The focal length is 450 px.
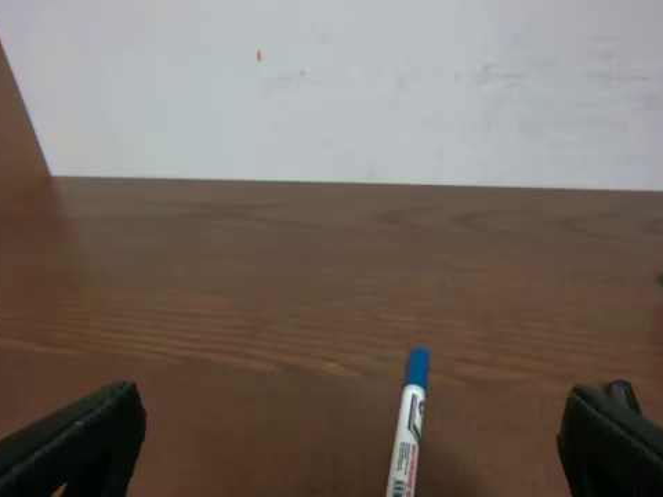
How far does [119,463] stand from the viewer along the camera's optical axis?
0.09 meters

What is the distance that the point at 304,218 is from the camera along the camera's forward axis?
0.56 metres

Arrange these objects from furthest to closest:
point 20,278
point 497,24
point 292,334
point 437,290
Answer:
1. point 497,24
2. point 20,278
3. point 437,290
4. point 292,334

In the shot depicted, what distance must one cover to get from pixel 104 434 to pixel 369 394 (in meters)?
0.25

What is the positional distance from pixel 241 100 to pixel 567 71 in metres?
0.41

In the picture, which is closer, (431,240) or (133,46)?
(431,240)

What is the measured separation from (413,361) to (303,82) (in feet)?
1.35

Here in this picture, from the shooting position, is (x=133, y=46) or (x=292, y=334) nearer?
(x=292, y=334)

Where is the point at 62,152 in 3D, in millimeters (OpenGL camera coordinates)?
(-422, 151, -715)

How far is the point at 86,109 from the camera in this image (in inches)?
26.30

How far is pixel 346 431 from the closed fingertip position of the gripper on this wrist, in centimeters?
21.1

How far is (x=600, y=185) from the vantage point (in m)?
0.58

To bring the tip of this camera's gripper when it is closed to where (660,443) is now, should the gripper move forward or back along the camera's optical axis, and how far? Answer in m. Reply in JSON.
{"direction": "back", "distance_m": 0.029}

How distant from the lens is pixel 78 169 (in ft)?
2.38

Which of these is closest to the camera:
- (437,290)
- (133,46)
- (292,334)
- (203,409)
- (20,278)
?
(203,409)

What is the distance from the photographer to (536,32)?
50.5 centimetres

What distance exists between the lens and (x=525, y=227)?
0.51 m

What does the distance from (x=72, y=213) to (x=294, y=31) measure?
37.9cm

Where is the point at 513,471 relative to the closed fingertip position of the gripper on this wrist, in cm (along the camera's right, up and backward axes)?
(10.4, -9.6, -16.1)

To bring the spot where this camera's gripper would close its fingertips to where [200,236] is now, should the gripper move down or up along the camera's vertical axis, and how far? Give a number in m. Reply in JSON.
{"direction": "up", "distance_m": 0.048}

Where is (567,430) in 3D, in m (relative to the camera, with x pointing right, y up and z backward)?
(0.049, -0.038, -0.090)

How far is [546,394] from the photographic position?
11.91 inches

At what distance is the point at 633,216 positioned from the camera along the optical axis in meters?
0.52

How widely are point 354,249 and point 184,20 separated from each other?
1.219 ft

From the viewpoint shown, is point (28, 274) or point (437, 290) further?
point (28, 274)

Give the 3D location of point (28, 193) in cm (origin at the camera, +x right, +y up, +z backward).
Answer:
(-45.3, 8.2, -68.1)

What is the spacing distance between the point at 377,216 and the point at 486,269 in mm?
161
